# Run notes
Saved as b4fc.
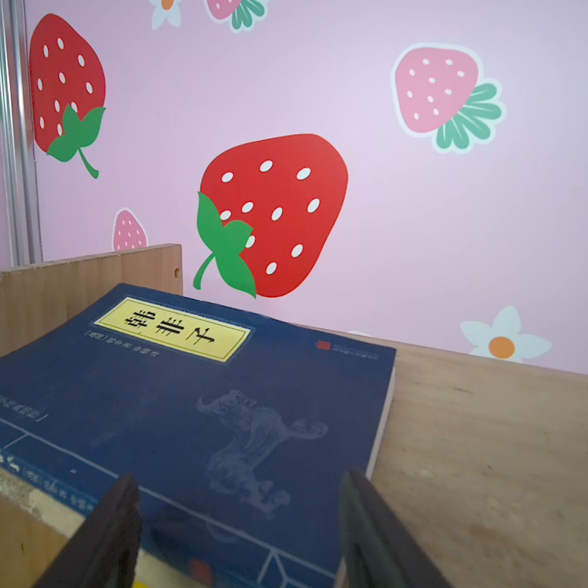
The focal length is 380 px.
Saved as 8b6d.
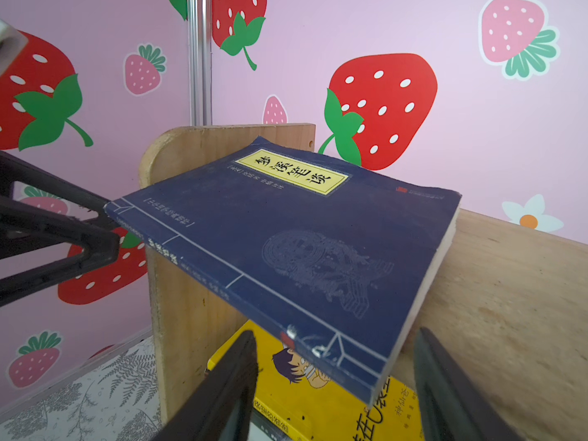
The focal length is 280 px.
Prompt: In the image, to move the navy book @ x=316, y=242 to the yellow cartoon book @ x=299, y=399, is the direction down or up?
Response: down

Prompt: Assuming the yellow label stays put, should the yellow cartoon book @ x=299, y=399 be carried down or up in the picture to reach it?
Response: up

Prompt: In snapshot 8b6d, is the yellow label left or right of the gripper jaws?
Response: left

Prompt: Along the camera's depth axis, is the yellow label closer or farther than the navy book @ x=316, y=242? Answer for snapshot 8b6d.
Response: farther

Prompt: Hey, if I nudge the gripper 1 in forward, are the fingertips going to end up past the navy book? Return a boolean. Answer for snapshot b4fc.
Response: false

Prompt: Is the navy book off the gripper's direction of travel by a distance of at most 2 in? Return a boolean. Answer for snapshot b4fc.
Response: true

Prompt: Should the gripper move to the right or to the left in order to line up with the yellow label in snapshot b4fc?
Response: left

